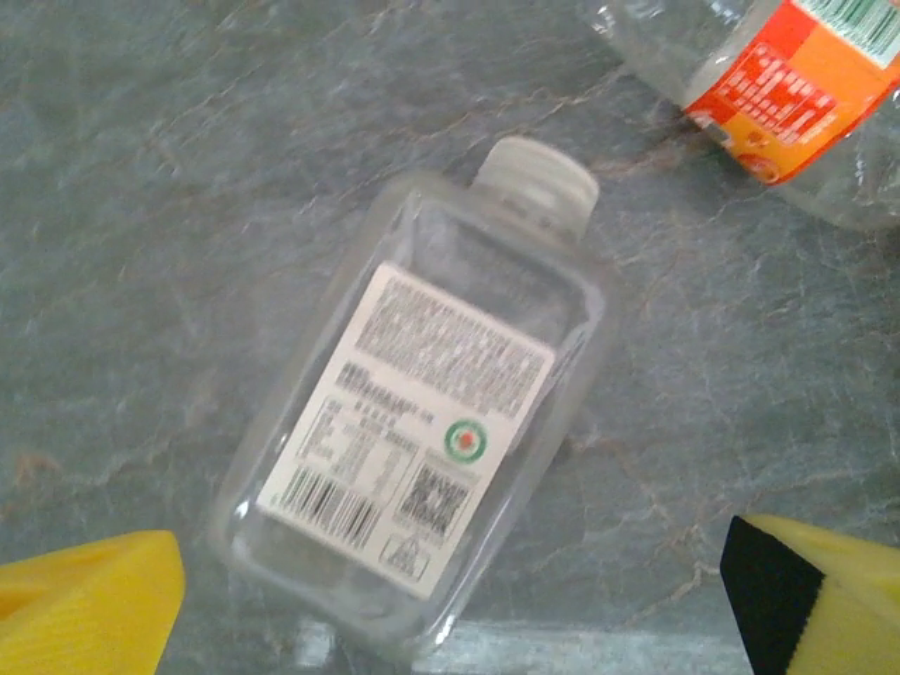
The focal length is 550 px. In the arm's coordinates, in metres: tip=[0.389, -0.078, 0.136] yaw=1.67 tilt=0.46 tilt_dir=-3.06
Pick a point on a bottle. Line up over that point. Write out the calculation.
Bottle: pixel (404, 439)
Spot straight below the gripper: (450, 456)
Error right in the image ~ -0.014 m
Error up in the image ~ 0.005 m
Image right, in the arm's axes = (cos(yaw), sin(yaw)) = (cos(1.67), sin(1.67)) = (-0.099, 0.995)
Image up, in the arm's axes = (-sin(yaw), cos(yaw)) = (-0.995, -0.099)
Move = error right * image right + error up * image up = -0.014 * (-0.099, 0.995) + 0.005 * (-0.995, -0.099) = (-0.004, -0.014) m
New position = tip + move = (0.389, -0.078) + (-0.004, -0.014) = (0.385, -0.092) m
Distance to move = sqrt((-0.004)**2 + (-0.014)**2) = 0.015 m
Lined up before moving (within 0.02 m)? 0.015 < 0.02, so yes
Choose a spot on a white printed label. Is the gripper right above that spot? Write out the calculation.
White printed label: pixel (426, 393)
Spot straight below the gripper: (450, 456)
Error right in the image ~ -0.007 m
Error up in the image ~ 0.019 m
Image right, in the arm's axes = (cos(yaw), sin(yaw)) = (cos(1.67), sin(1.67)) = (-0.099, 0.995)
Image up, in the arm's axes = (-sin(yaw), cos(yaw)) = (-0.995, -0.099)
Move = error right * image right + error up * image up = -0.007 * (-0.099, 0.995) + 0.019 * (-0.995, -0.099) = (-0.018, -0.009) m
New position = tip + move = (0.389, -0.078) + (-0.018, -0.009) = (0.371, -0.087) m
Distance to move = sqrt((-0.018)**2 + (-0.009)**2) = 0.02012 m
Lined up (within 0.02 m)? 0.02012 >= 0.02, so no
